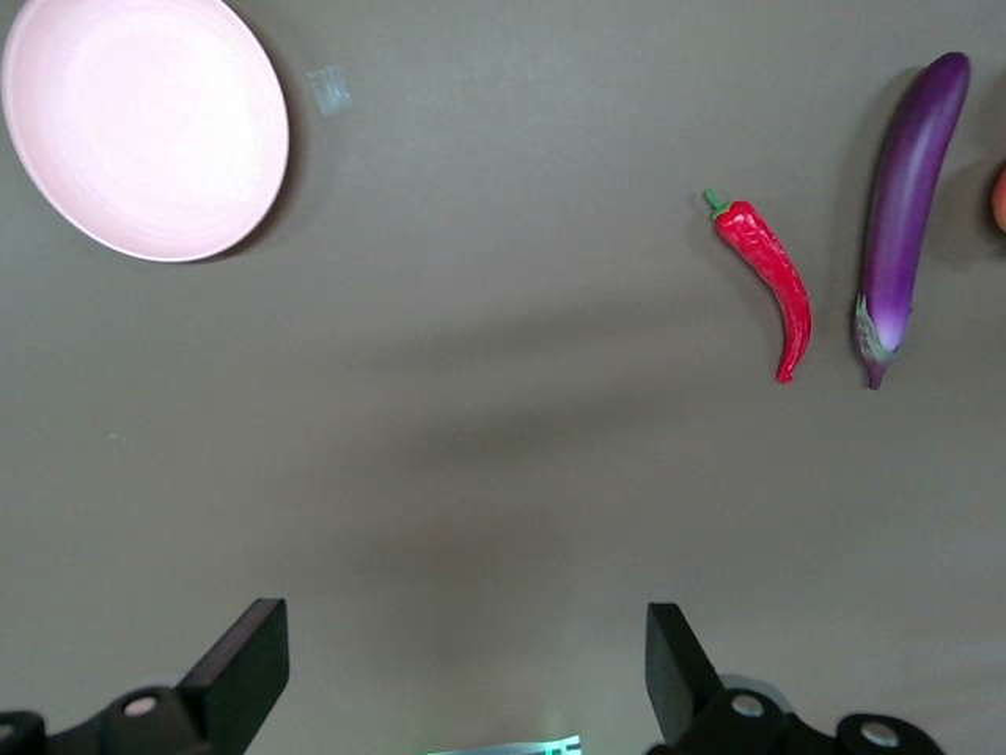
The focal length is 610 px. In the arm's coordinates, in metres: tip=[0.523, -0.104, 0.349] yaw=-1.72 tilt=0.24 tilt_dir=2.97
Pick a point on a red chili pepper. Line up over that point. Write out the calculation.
Red chili pepper: at (742, 227)
Spot straight below the gripper: (496, 321)
Gap right in the picture ≈ 0.191 m
Gap up in the picture ≈ 0.073 m
Picture right, in the arm's axes = (cos(yaw), sin(yaw)) = (cos(-1.72), sin(-1.72)) = (-0.149, -0.989)
Picture up, in the arm's axes = (-sin(yaw), cos(yaw)) = (0.989, -0.149)
Move = gap right × picture right + gap up × picture up = 0.191 × (-0.149, -0.989) + 0.073 × (0.989, -0.149) = (0.044, -0.200) m
Goal = tip + move = (0.523, -0.104) + (0.044, -0.200) = (0.567, -0.304) m
Distance to move = √(0.044² + (-0.200)²) = 0.205 m
Lined up before moving (within 0.02 m)? 0.205 ≥ 0.02, so no
